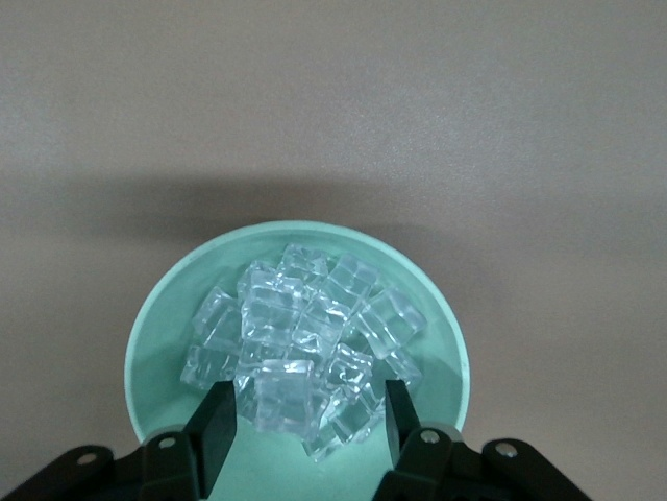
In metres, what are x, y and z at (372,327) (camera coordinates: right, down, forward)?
(0.017, 0.034, 0.183)

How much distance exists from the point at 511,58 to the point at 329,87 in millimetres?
85

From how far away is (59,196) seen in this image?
0.198 m

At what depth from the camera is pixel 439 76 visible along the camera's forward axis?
0.615ft

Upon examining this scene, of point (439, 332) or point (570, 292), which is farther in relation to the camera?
point (570, 292)

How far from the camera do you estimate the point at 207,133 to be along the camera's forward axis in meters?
0.192

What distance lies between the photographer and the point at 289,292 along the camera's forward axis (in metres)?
0.181

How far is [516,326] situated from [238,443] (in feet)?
0.498

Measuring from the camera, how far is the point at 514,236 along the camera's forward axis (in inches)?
7.94

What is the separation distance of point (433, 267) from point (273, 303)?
82mm

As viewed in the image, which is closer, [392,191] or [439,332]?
[439,332]

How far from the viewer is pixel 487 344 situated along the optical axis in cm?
21.3

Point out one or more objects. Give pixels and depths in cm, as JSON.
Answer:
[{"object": "mint-green bowl", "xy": [157, 355], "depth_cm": 17.1}]

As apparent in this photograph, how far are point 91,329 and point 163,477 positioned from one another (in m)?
0.148

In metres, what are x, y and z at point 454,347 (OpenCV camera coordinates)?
(0.046, 0.037, 0.156)

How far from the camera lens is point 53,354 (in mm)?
213

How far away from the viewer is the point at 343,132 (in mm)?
192
